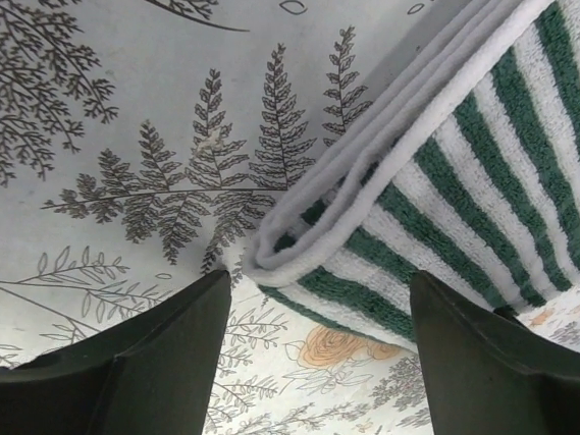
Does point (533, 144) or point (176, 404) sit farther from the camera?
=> point (533, 144)
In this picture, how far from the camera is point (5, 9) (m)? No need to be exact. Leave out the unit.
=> 0.09
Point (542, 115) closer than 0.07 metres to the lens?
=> No.
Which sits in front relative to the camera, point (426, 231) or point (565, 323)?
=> point (426, 231)
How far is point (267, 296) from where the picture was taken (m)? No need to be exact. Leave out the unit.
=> 0.17
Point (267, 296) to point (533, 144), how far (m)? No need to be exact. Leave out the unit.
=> 0.11
